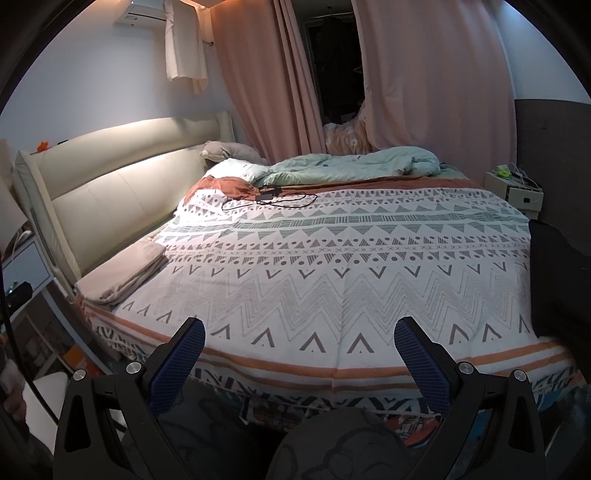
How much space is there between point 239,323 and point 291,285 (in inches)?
4.90

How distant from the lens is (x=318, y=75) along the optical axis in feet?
5.306

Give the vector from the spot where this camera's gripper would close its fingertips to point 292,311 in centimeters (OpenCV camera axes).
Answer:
(-1.1, 5.7, 23.9)

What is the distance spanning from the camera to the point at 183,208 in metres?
1.054

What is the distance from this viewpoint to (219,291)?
1.490 feet

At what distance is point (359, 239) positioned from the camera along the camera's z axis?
561 mm

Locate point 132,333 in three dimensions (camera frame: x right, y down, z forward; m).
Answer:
(-0.369, 0.176, 0.387)

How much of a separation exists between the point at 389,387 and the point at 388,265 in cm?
25.2

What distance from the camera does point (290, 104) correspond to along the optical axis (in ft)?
5.104

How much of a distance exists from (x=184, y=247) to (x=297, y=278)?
18.53 inches

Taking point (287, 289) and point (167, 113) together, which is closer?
point (287, 289)

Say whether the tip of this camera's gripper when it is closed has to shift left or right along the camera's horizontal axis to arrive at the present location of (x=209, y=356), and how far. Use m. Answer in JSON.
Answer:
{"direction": "left", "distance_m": 0.149}

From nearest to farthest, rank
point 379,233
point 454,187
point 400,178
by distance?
point 379,233, point 454,187, point 400,178

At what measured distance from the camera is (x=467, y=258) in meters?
0.413

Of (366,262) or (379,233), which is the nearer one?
(366,262)

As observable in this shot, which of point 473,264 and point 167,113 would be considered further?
point 167,113

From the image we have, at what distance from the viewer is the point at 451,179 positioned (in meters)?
1.009

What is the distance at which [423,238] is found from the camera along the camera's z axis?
0.516 meters

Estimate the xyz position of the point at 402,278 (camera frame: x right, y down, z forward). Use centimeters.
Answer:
(19.4, 4.5, 39.4)

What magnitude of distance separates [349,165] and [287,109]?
74.3 centimetres

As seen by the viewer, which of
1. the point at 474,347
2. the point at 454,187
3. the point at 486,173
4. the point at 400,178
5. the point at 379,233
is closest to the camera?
the point at 474,347

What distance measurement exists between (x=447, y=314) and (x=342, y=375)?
0.611 feet

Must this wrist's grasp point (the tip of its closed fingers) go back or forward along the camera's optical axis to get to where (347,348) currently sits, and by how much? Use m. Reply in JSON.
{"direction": "forward", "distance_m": 0.160}

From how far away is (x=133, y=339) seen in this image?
398mm

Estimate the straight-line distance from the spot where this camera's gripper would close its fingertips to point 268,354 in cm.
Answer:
20.5

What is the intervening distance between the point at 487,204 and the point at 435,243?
1.607 ft

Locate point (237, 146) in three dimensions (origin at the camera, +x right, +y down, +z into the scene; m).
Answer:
(-0.464, -0.816, 1.543)
